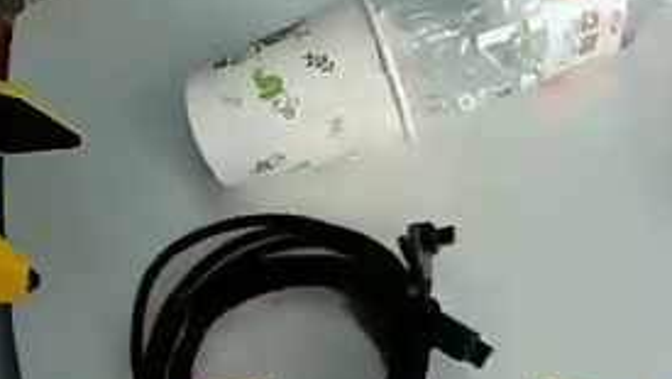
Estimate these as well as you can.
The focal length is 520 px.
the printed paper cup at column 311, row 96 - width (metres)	0.055
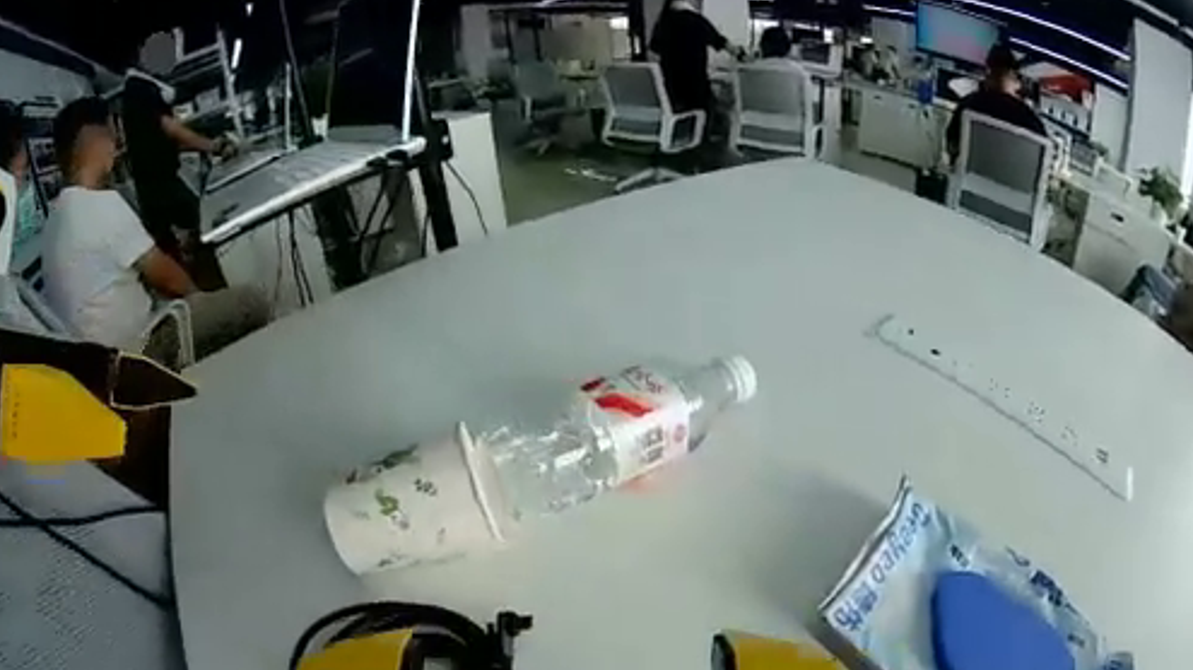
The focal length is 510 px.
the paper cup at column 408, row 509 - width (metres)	0.056
